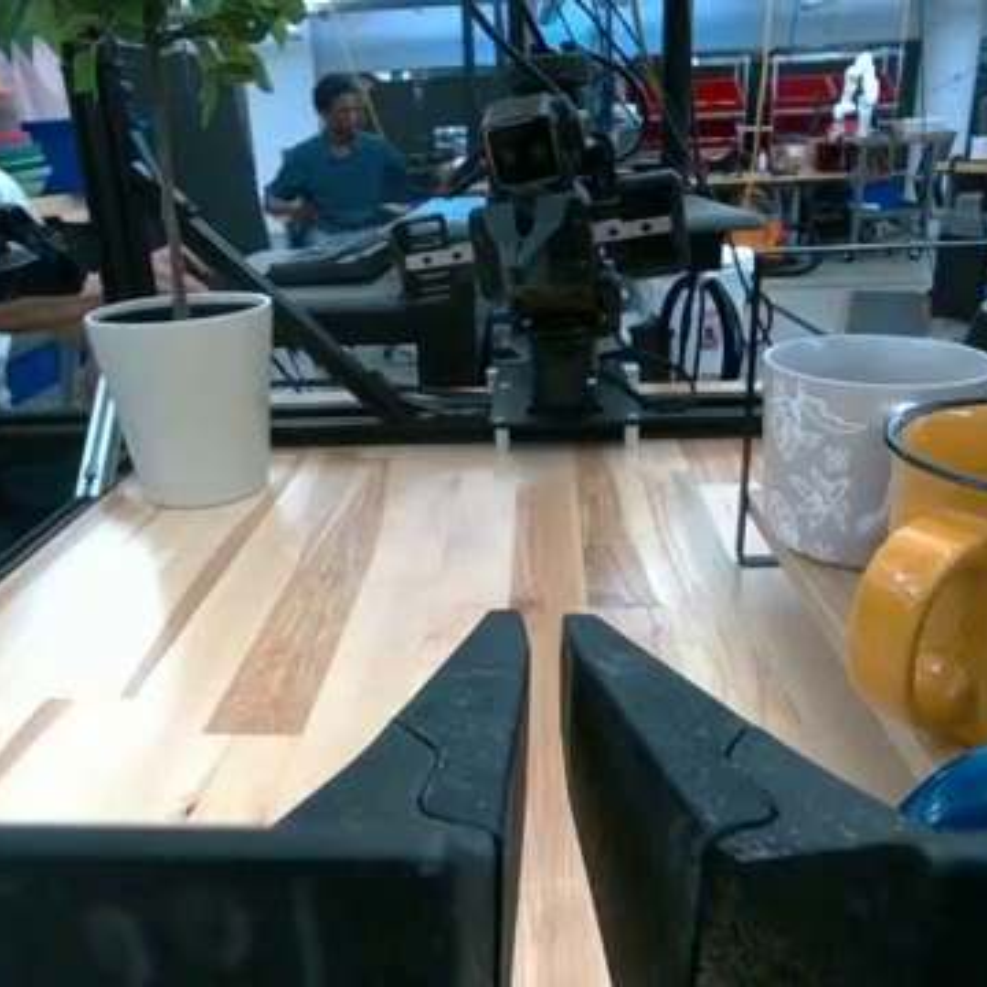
the white pot near x=185, y=368, width
Reply in plain English.
=> Something like 0.111 m.
